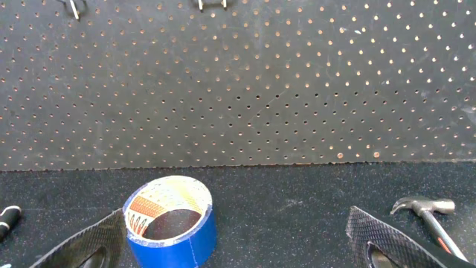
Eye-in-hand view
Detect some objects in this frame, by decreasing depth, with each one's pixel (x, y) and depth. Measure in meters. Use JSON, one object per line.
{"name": "black pegboard", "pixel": [125, 83], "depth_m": 0.330}
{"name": "metal pegboard hook", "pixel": [76, 13], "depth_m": 0.299}
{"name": "claw hammer", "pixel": [424, 207], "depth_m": 0.265}
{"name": "blue tape roll", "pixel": [192, 249], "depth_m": 0.223}

